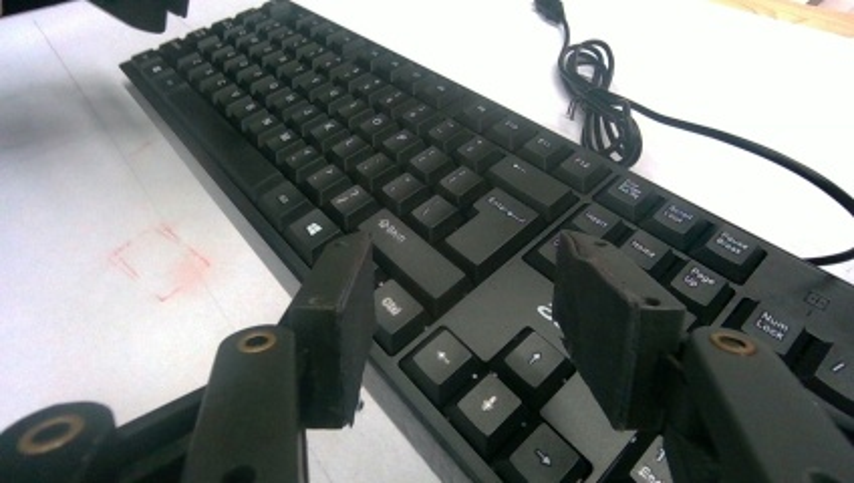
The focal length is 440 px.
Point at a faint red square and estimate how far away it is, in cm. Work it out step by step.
Location: (160, 262)
Endpoints: (141, 288), (181, 240)
Apparent size = sqrt((181 - 141)^2 + (288 - 240)^2) = 62 px
Real size ≈ 2.6 cm
Distance from the camera = focal length * real size / apparent size = 440 * 2.6 / 62 = 18.5 cm
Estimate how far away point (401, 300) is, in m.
0.14
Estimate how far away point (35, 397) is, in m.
0.15
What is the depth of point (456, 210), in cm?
16.7
